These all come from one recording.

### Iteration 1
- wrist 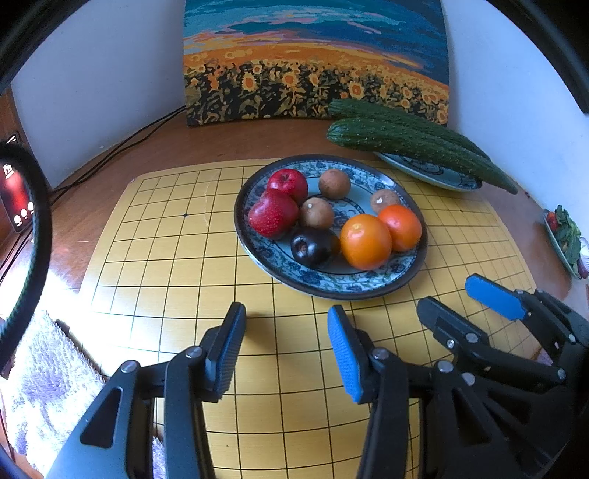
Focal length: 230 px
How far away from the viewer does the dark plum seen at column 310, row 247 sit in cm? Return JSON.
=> {"answer_cm": 12.4}
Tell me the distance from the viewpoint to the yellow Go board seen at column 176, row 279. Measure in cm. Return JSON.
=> {"answer_cm": 14.0}
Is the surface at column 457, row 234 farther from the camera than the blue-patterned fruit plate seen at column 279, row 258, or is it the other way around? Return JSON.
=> {"answer": "surface at column 457, row 234"}

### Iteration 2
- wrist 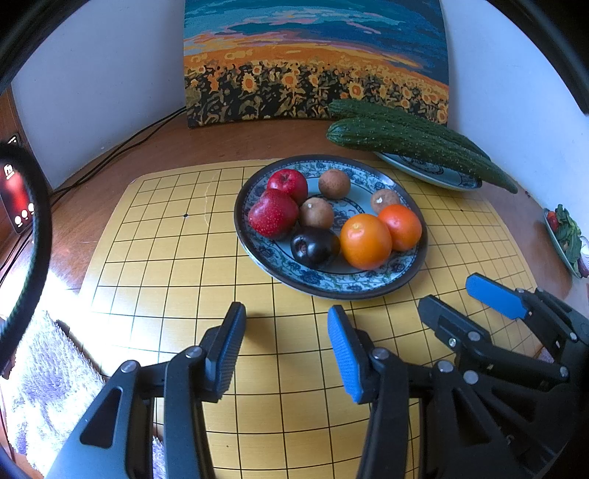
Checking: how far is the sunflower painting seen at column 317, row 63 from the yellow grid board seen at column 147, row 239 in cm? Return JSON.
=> {"answer_cm": 34.3}
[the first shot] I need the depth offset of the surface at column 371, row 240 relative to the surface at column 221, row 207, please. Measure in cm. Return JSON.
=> {"answer_cm": -6.2}
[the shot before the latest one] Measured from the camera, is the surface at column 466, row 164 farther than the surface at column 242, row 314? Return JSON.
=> {"answer": true}
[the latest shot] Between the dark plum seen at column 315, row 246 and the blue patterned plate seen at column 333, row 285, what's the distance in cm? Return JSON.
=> {"answer_cm": 2.7}
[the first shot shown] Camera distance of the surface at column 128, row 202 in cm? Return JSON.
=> {"answer_cm": 18.9}
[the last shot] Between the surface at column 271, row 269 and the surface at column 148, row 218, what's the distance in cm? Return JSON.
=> {"answer_cm": 13.2}
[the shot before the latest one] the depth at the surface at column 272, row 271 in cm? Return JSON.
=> {"answer_cm": 12.7}
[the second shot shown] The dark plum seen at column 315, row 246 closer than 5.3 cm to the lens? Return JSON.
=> {"answer": false}
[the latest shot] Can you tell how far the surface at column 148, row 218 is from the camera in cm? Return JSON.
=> {"answer_cm": 17.6}
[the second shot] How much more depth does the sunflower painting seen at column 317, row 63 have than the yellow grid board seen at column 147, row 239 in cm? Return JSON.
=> {"answer_cm": 9.9}
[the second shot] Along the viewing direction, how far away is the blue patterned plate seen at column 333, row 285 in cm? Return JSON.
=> {"answer_cm": 12.9}
